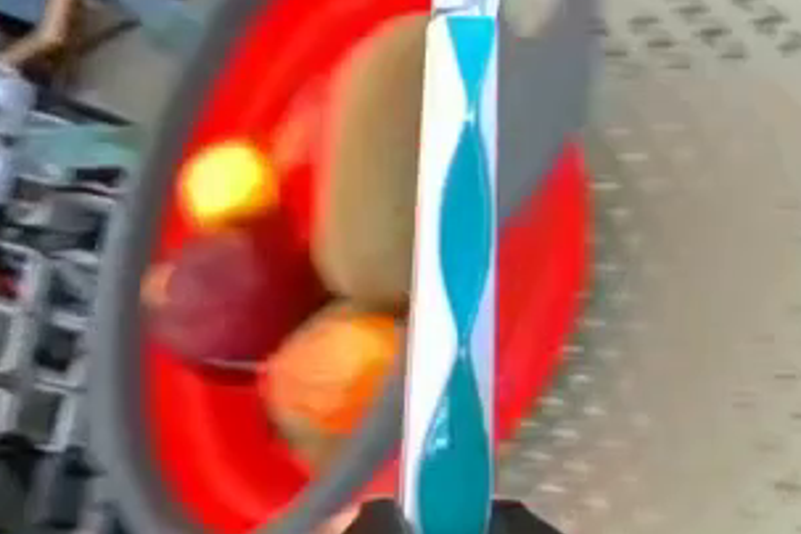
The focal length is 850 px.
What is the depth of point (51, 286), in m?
2.084
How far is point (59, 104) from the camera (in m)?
2.036
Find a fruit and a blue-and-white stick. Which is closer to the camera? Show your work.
Fruit: pixel (371, 117), depth ≈ 18.8 cm
Blue-and-white stick: pixel (448, 389), depth ≈ 10.0 cm
Compare the depths: 10.0 < 18.8
Closer to the camera: blue-and-white stick
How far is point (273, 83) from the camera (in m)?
0.296
